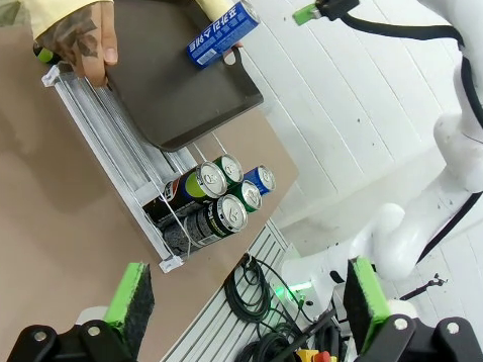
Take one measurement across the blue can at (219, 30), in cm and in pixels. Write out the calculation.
True size ~ 5.0 cm
Edge pixels: (213, 23), (232, 45)
Apparent size = sqrt((232 - 213)**2 + (45 - 23)**2) = 29 px
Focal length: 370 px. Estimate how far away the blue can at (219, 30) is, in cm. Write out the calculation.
Depth = focal length * true size / apparent size = 370 * 5.0 / 29 = 63.8 cm
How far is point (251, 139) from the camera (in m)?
1.002
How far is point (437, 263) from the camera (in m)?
1.804
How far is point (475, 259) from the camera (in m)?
1.662
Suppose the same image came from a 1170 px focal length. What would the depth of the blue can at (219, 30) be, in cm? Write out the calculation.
Depth = focal length * true size / apparent size = 1170 * 5.0 / 29 = 201.7 cm
